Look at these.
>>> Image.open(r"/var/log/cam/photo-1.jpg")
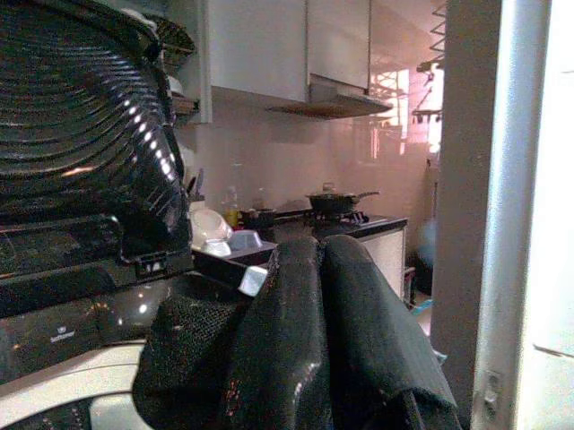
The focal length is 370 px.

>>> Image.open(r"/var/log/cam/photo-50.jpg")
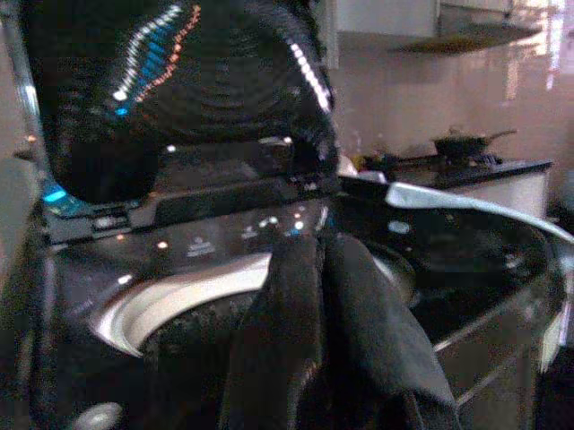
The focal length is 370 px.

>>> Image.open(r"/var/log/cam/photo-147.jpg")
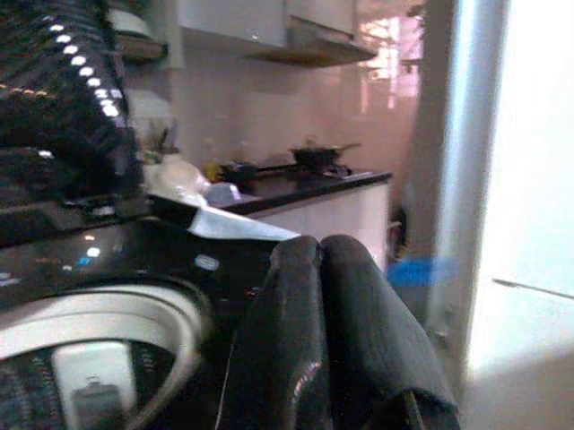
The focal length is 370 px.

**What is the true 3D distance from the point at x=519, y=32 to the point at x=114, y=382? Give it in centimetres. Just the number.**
70.0

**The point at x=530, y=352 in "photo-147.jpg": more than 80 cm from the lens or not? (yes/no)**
no

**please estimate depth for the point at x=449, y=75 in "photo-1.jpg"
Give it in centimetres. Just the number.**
38.6

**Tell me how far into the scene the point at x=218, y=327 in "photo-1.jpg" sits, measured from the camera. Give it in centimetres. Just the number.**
7.3

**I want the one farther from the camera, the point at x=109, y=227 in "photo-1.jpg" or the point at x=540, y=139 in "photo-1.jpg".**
point at x=109, y=227 in "photo-1.jpg"

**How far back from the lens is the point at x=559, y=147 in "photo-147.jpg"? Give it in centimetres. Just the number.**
29.3

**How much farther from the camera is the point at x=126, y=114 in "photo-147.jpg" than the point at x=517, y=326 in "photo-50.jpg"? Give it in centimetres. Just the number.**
12.9

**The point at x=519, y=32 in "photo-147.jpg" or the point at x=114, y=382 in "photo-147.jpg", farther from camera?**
point at x=114, y=382 in "photo-147.jpg"

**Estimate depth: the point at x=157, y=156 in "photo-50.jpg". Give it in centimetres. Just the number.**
48.2

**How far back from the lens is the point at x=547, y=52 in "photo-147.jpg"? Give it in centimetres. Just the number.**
28.4

